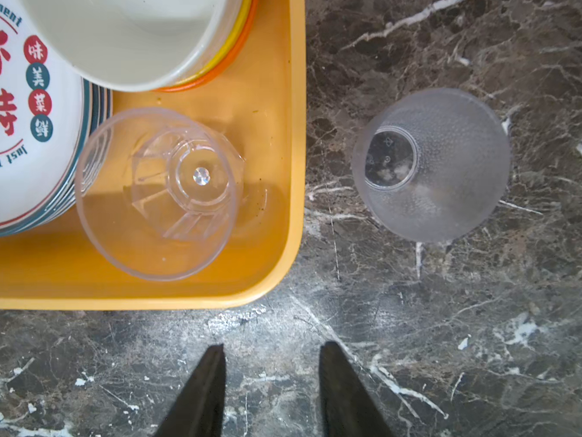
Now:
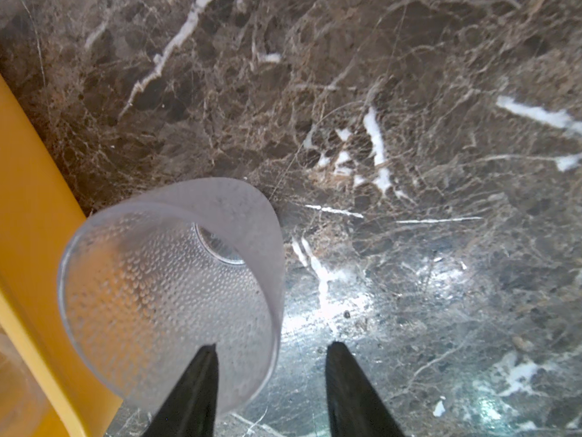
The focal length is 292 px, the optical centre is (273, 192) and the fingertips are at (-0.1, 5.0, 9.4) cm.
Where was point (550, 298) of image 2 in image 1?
[560, 281]
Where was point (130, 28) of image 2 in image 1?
out of view
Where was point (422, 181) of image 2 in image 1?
[518, 177]
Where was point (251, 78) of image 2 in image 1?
[445, 67]
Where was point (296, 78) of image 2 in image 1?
[472, 80]
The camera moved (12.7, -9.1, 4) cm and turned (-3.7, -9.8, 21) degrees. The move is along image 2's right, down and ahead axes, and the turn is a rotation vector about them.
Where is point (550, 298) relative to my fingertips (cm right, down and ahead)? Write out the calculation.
In image 1: (560, 281)
Lens distortion: small
Without the rotation = (560, 281) rotated by (3.7, 9.8, -21) degrees = (690, 137)
Parallax in y = 137 - 298 = -161 px
Pixels from centre = 137 - 192 = -55 px
Depth = (focal length * move down - pixels from centre * move ahead) / parallax = (292 * (-9.1) - (-55) * 4) / (-161) = (-2657.2 - (-220)) / (-161) = -2437.2 / (-161) = 15.1 cm
Right of the camera: about 14.4 cm
Down from the camera: about 5.2 cm
Offset = (right, down, depth) - fingertips = (14.4, 5.2, 15.1) - (-0.1, 5.0, 9.4) = (14.5, 0.2, 5.7) cm
If I closed now, would that point be between the fingertips? no
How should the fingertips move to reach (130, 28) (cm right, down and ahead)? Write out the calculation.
In image 1: out of view, so can't triangulate
Depth: about 14.6 cm
Right of the camera: about -7.2 cm
Down from the camera: about -7.7 cm
Offset = (right, down, depth) - fingertips = (-7.2, -7.7, 14.6) - (-0.1, 5.0, 9.4) = (-7.1, -12.7, 5.2) cm
If I closed now, would that point be between the fingertips? no
